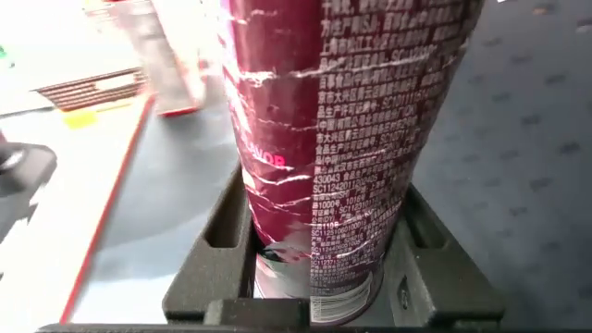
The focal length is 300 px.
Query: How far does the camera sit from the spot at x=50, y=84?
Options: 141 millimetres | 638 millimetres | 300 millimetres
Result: 638 millimetres
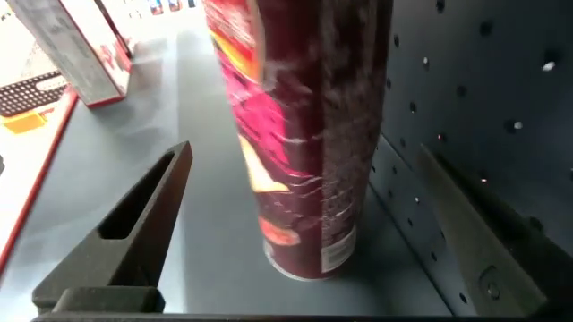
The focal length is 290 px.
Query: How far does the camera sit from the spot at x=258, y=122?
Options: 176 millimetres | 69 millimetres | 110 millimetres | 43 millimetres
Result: 110 millimetres
